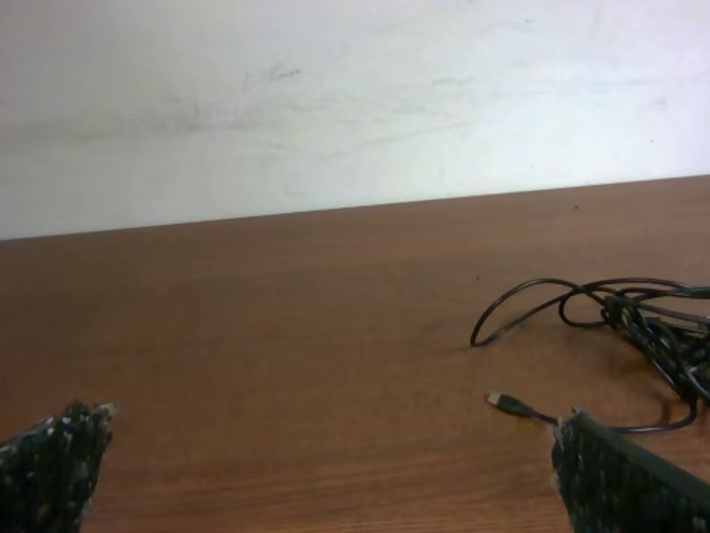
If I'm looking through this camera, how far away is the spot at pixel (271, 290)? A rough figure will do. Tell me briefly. I'd estimate 463 mm.
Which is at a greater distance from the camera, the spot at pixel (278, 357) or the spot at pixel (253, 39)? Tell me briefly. The spot at pixel (253, 39) is the more distant one.
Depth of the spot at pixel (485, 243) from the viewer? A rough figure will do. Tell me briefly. 516 mm from the camera.
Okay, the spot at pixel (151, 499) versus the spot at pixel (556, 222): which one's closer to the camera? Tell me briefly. That would be the spot at pixel (151, 499).
